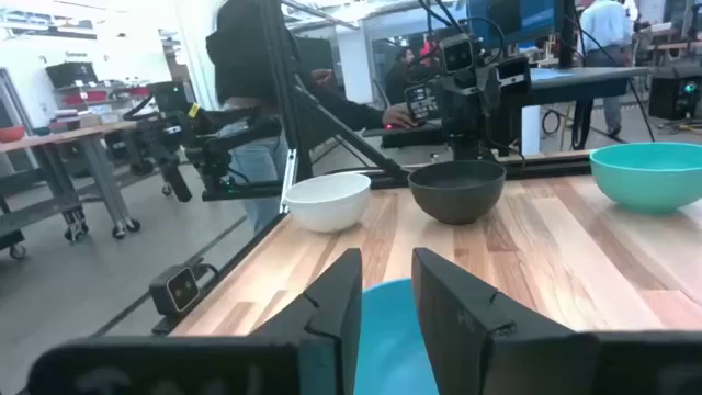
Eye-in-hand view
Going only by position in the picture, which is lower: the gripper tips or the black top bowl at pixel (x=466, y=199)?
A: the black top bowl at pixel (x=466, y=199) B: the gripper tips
B: the gripper tips

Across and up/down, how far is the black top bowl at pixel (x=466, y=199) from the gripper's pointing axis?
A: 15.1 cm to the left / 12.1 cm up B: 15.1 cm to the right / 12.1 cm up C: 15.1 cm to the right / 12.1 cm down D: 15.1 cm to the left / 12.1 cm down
C: 15.1 cm to the right / 12.1 cm down

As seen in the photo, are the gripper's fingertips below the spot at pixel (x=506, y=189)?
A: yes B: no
A: yes

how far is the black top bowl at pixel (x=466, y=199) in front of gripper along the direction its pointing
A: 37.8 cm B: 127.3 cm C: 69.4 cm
A: 37.8 cm

